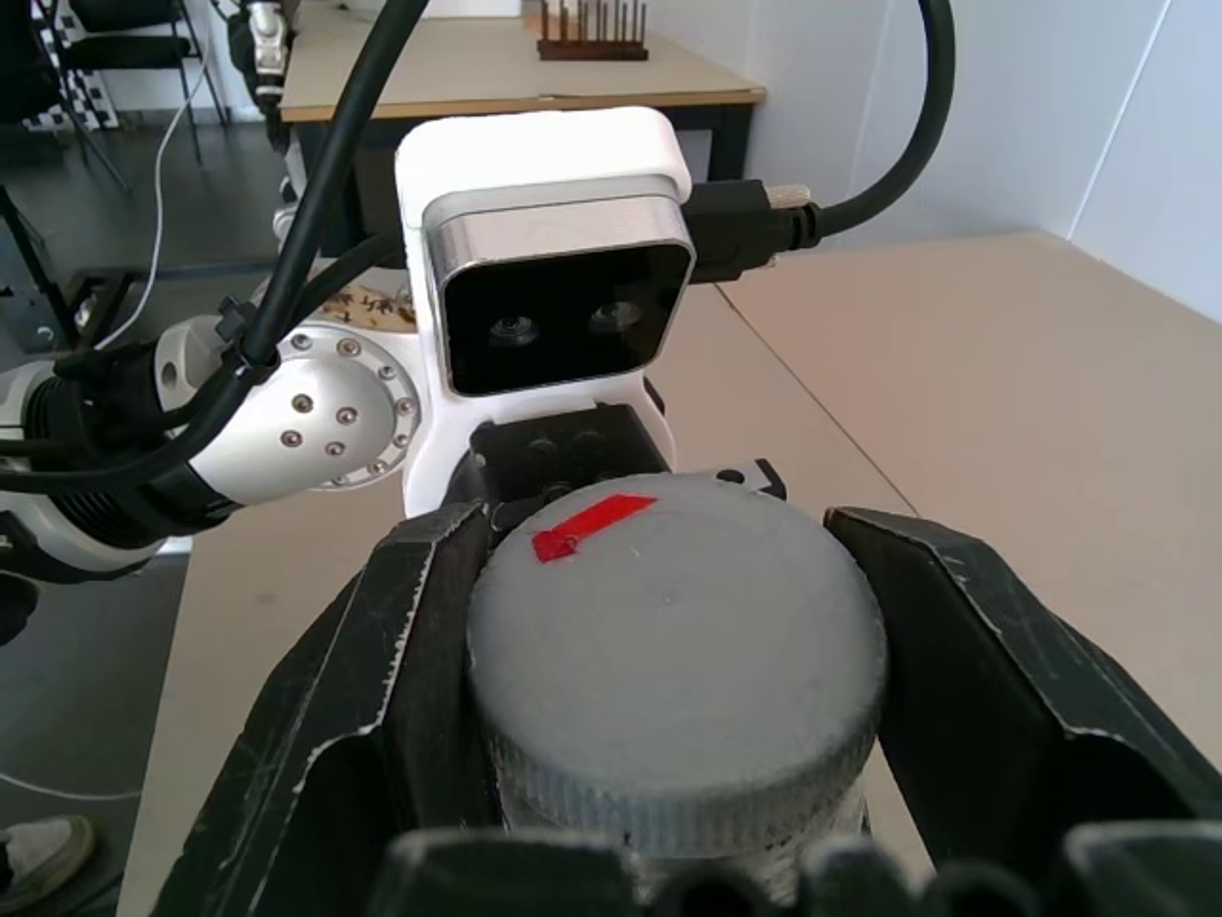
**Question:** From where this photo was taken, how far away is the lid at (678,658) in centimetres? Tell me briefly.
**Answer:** Roughly 7.7cm from the viewpoint.

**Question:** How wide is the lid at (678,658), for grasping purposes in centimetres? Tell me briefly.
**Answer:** The lid at (678,658): about 4.2cm.

